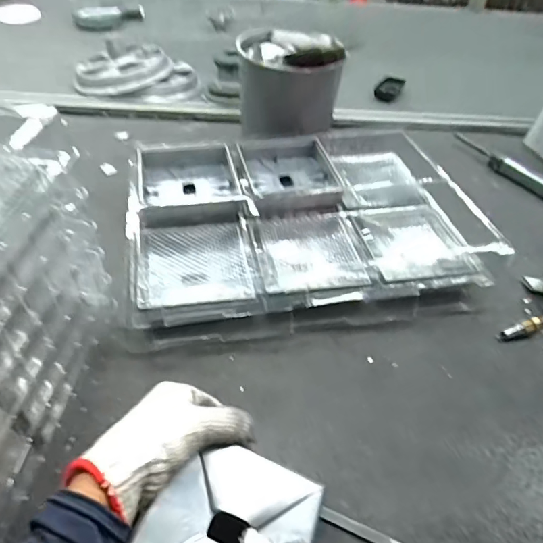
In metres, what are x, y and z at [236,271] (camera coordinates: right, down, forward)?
(-0.044, 0.000, 0.549)

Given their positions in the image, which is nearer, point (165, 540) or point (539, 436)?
point (165, 540)

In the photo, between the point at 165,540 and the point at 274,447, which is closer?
the point at 165,540

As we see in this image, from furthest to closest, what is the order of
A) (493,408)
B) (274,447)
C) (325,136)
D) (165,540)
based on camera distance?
(325,136) → (493,408) → (274,447) → (165,540)

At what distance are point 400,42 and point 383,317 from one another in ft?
3.760

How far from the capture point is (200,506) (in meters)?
0.335

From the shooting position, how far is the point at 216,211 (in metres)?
0.593

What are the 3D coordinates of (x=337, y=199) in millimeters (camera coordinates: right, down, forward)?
(98, -107, 651)

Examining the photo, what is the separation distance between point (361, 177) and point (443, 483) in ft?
1.621

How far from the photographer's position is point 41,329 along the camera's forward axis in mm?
354

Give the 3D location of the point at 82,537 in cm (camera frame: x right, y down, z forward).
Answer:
(-12.1, 17.1, 28.0)

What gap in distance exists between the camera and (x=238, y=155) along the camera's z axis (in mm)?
663

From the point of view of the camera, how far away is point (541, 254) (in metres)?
0.791

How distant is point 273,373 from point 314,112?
485 mm

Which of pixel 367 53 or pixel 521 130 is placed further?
pixel 367 53

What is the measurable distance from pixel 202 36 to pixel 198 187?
2.860ft

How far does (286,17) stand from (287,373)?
1.366 m

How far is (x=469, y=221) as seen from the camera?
61.8cm

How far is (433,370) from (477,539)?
0.564 ft

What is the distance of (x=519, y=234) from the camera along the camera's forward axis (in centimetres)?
82.2

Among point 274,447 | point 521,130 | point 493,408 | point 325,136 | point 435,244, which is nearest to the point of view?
point 274,447

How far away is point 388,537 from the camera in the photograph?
0.377 metres

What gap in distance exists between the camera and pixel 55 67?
1048mm
